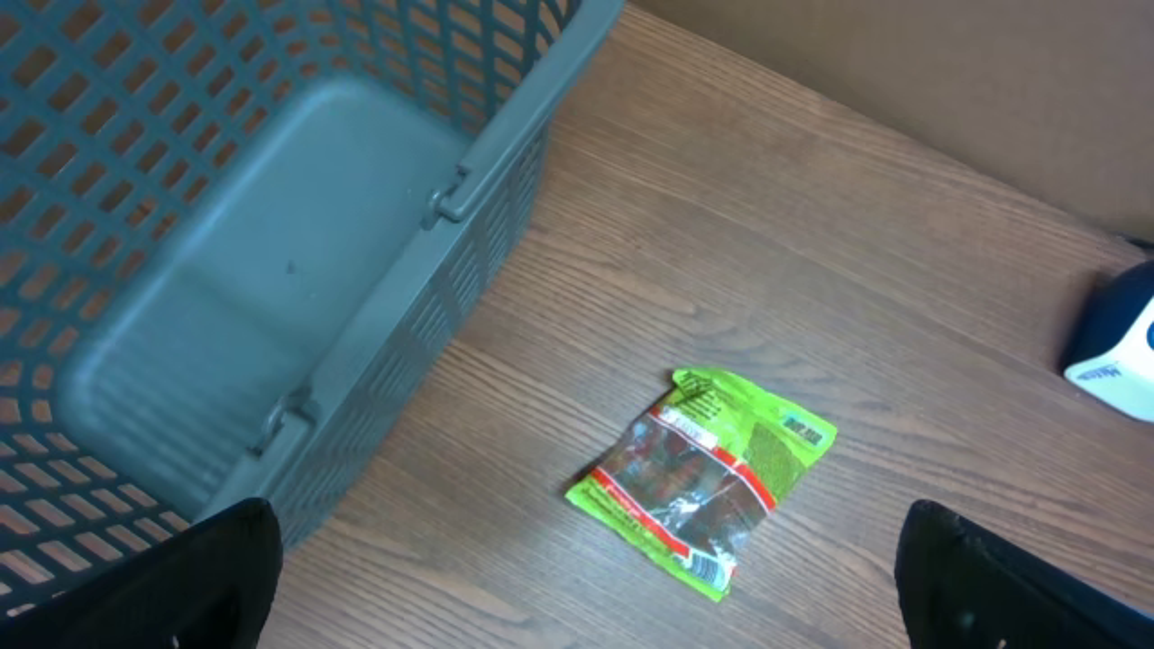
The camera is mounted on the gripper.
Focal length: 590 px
To place the green packet at the basket at x=274, y=152, the robot would have to move it horizontally to the left in the image.
Considering only the image's vertical axis, the way the green packet lies from the basket at x=274, y=152 is down.
